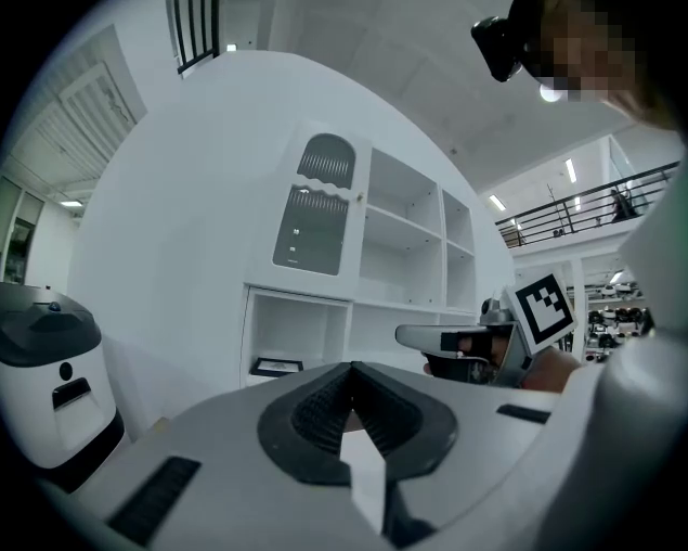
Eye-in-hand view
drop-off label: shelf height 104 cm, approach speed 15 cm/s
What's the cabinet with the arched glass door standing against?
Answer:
a white wall
Pixel (293, 343) and pixel (468, 375): which of them is farther from the lens?
Answer:
The more distant is pixel (293, 343).
What depth would a depth sensor at the camera report for pixel (358, 236) (inches)?
Answer:
Maybe 18.9 in.
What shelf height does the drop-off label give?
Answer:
The label gives a shelf height of 104 cm.
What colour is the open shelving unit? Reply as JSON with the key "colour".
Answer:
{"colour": "white"}
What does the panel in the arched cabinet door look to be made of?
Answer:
It looks like glass, with a ribbed texture in places.
please estimate depth for the door @ (314, 217)
In inches, please.
Answer:
Close to 17.7 in.
Find the depth of pixel (451, 231). In inches, please.
Answer:
The camera is 34.0 in from pixel (451, 231).
